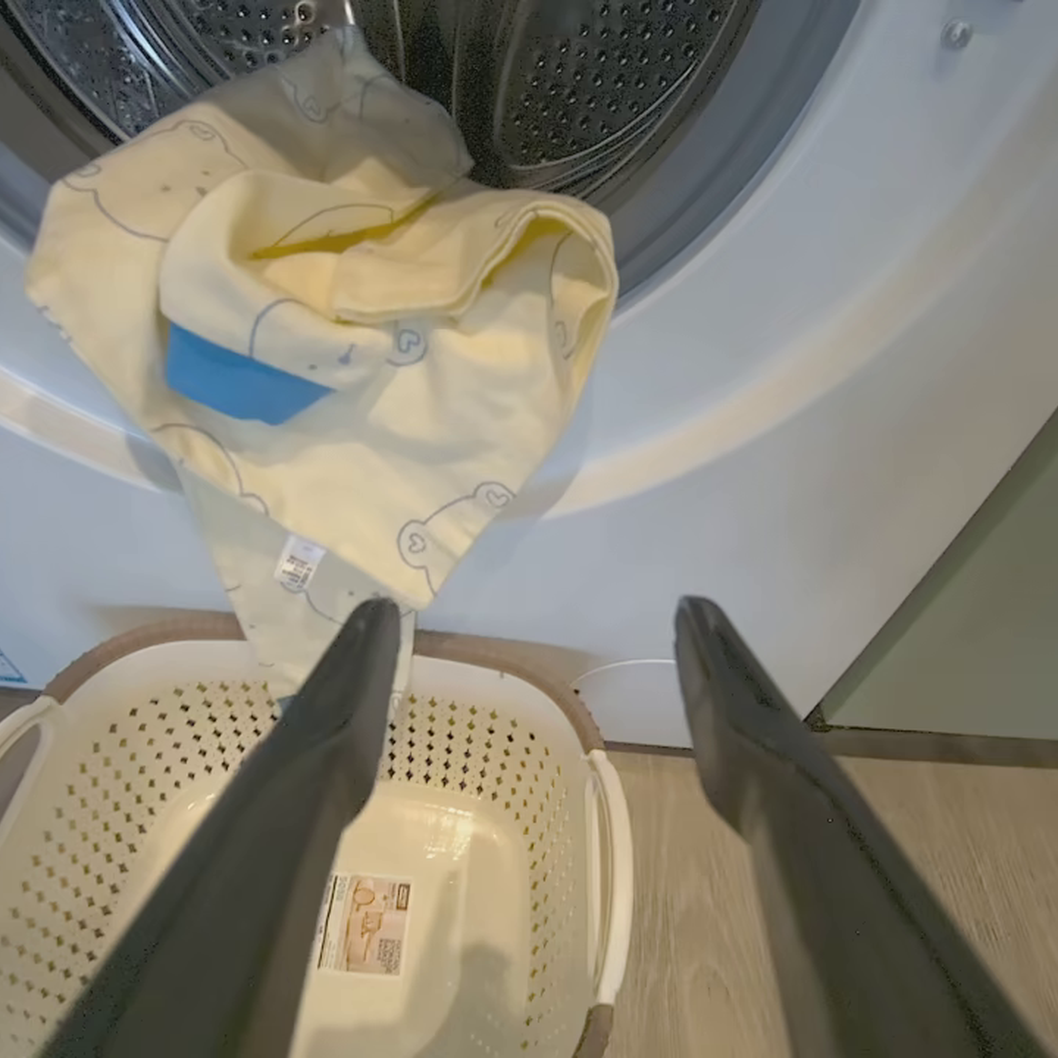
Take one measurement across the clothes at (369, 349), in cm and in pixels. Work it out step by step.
Physical size ~ 21.4 cm
Opposite edges: (200, 98), (487, 525)
Apparent size = sqrt((487 - 200)**2 + (525 - 98)**2) = 514 px
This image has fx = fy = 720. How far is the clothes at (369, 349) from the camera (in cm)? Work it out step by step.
Distance from the camera = focal length * physical size / apparent size = 720 * 21.4 / 514 = 30.0 cm
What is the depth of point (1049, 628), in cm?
38.9
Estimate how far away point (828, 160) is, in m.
0.23
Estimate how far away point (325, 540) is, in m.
0.32
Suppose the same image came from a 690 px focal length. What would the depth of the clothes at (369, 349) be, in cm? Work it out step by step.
Distance from the camera = focal length * physical size / apparent size = 690 * 21.4 / 514 = 28.7 cm
